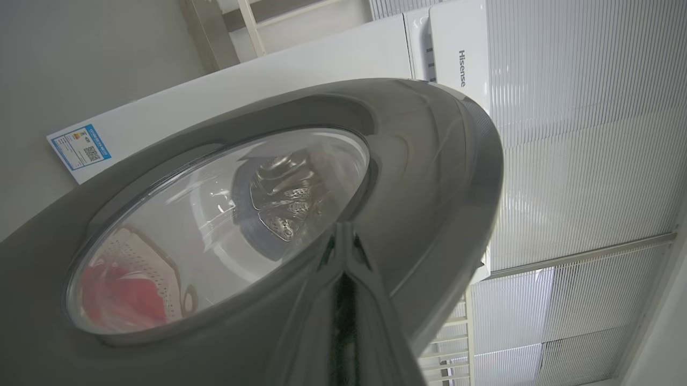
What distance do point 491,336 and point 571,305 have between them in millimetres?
601

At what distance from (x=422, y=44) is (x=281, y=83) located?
0.214 m

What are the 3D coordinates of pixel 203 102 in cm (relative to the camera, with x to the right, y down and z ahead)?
(-22.3, -13.6, 41.4)

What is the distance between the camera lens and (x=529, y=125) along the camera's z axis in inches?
49.11

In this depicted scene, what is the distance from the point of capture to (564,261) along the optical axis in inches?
64.10

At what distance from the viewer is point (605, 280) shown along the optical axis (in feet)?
5.488

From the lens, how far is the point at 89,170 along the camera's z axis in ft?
1.554

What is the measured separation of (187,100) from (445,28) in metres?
0.406

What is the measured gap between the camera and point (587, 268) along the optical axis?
1649mm

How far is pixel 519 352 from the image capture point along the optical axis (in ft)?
6.688

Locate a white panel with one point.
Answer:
(468, 32)

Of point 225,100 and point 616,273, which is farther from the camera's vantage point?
point 616,273

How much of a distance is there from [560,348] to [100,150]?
116.82 inches

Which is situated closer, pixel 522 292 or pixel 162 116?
pixel 162 116

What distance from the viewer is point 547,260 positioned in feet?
5.341

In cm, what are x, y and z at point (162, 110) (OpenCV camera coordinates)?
(-29.6, -12.8, 42.2)

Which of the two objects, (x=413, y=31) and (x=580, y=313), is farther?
(x=580, y=313)

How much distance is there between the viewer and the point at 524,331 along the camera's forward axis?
1.928m
